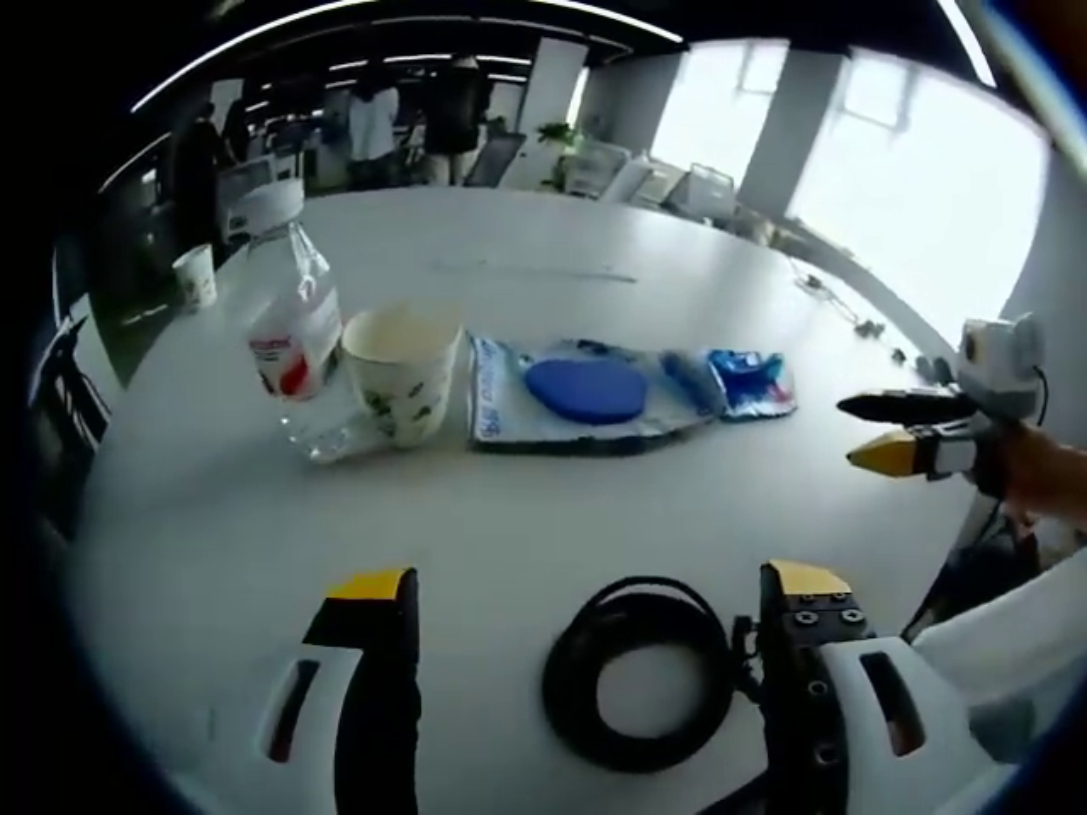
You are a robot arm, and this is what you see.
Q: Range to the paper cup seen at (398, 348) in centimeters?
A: Approx. 19.8 cm
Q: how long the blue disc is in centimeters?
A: Approx. 10.1 cm
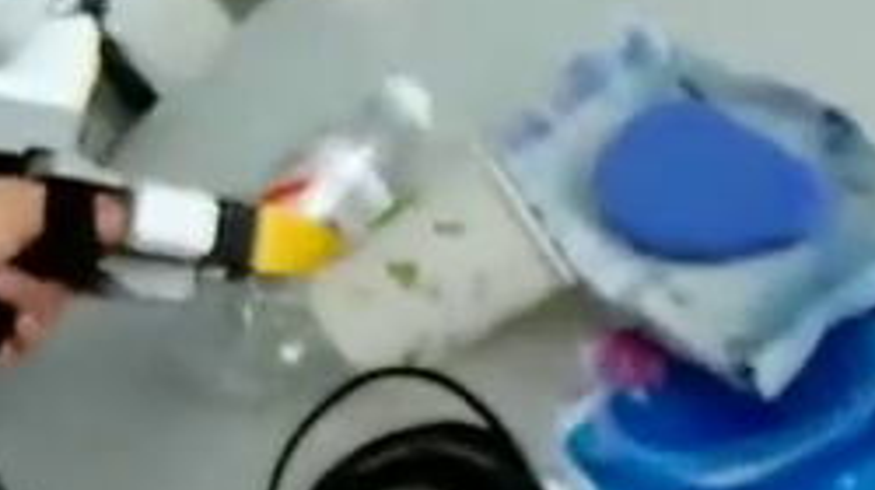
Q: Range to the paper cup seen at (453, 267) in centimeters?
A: Approx. 24.7 cm
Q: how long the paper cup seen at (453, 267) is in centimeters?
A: Approx. 7.9 cm
